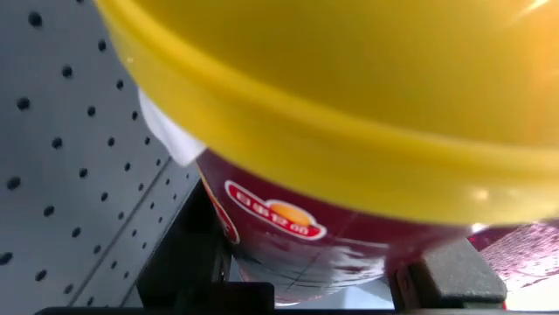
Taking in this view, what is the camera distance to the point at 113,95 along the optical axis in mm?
163

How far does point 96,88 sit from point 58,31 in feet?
0.106

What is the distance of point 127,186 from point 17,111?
8.5 centimetres

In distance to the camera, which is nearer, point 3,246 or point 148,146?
point 3,246

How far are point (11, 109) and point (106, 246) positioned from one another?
0.338 feet

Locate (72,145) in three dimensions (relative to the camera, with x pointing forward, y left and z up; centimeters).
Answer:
(14.4, 10.5, 0.8)

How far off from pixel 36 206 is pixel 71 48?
2.97 inches

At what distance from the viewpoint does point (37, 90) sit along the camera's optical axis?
0.121 metres

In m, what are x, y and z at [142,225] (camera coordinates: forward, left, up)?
(0.216, 0.104, -0.049)

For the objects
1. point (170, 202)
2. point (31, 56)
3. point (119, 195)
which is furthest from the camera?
point (170, 202)

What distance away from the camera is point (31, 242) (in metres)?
0.132

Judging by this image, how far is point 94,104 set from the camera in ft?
0.498

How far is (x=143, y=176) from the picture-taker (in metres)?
0.206

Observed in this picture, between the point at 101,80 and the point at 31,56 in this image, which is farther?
the point at 101,80

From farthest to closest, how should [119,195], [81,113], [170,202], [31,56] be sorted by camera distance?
[170,202]
[119,195]
[81,113]
[31,56]

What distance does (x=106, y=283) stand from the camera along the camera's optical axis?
18.9cm

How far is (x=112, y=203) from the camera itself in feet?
0.590

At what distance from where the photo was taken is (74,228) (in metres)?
0.155

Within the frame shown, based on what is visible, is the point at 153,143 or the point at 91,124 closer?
the point at 91,124

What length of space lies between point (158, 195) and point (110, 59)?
0.111 meters

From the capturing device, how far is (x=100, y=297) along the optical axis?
7.23 inches

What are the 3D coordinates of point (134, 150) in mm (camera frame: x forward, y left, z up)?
(191, 98, 7)

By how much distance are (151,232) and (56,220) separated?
3.59 inches
